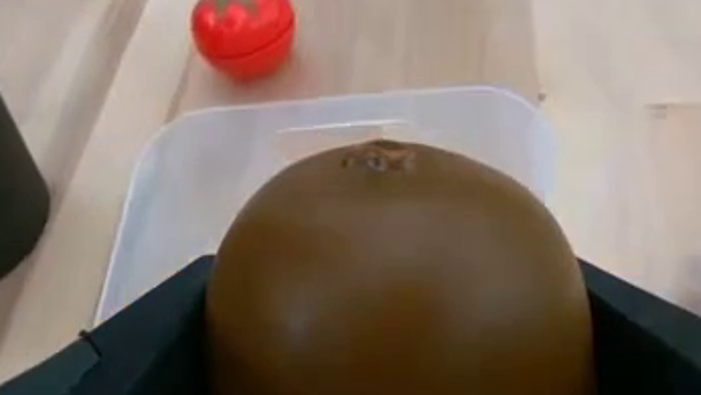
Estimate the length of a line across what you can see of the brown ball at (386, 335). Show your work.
Physical span ≈ 4.6 cm
Endpoints: (209, 335), (592, 335)
Span in the image = 592 - 209 = 383 px
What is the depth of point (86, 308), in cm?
29.3
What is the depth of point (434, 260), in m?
0.072
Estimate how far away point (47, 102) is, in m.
0.381
